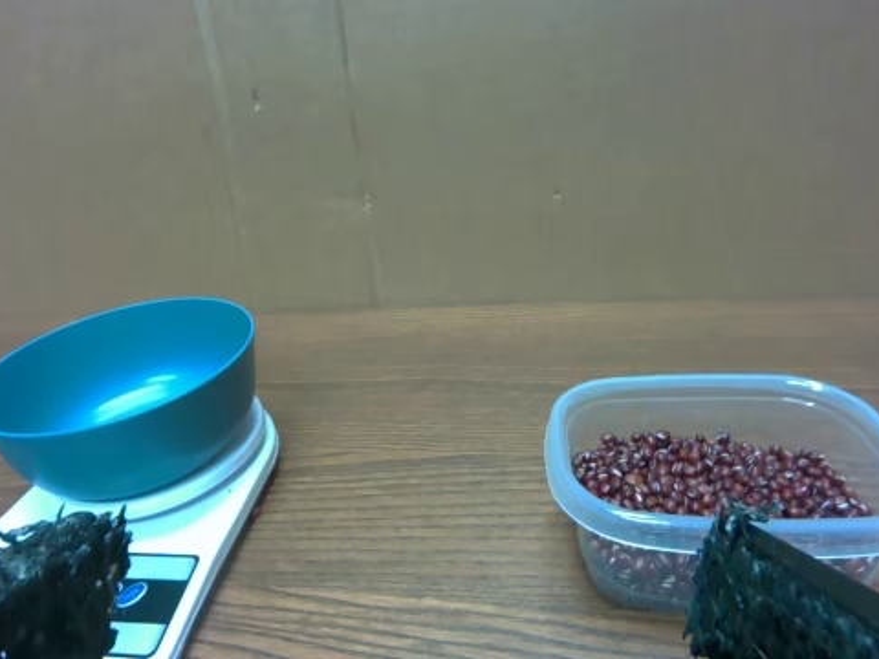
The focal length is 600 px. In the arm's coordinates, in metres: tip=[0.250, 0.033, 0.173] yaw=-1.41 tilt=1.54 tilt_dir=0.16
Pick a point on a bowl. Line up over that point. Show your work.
Bowl: at (85, 401)
Where the gripper would land: below the image
Error right in the image ≈ -0.251 m
Error up in the image ≈ 0.283 m
Image right, in the arm's axes = (cos(yaw), sin(yaw)) = (cos(-1.41), sin(-1.41)) = (0.160, -0.987)
Image up, in the arm's axes = (-sin(yaw), cos(yaw)) = (0.987, 0.160)
Move = error right × image right + error up × image up = -0.251 × (0.160, -0.987) + 0.283 × (0.987, 0.160) = (0.239, 0.293) m
Goal = tip + move = (0.250, 0.033) + (0.239, 0.293) = (0.489, 0.326) m
Distance to move = √(0.239² + 0.293²) = 0.378 m
Lined up already (within 0.02 m)? 0.378 ≥ 0.02, so no
